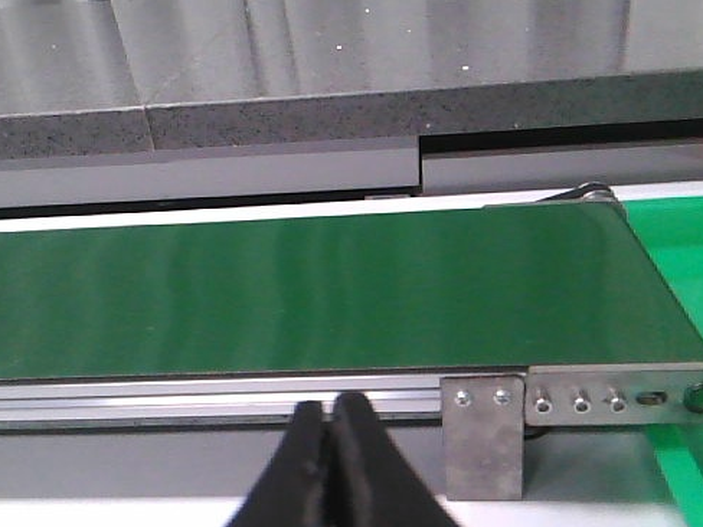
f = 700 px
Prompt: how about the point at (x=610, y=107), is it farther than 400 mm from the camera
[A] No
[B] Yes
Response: [B]

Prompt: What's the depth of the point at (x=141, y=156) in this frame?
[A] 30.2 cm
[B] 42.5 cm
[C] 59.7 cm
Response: [C]

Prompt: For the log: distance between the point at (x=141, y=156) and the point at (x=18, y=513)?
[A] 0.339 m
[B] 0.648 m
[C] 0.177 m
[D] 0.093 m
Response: [A]

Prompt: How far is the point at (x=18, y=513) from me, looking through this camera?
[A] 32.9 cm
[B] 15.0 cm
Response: [A]

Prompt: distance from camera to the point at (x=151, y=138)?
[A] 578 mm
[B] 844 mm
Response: [A]

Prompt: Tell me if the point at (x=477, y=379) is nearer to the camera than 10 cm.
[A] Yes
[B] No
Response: [B]

